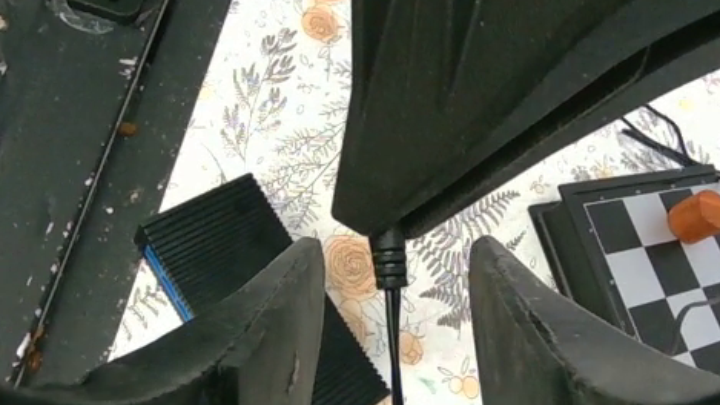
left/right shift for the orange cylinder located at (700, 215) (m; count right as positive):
0.20
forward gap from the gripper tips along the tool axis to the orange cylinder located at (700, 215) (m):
0.18
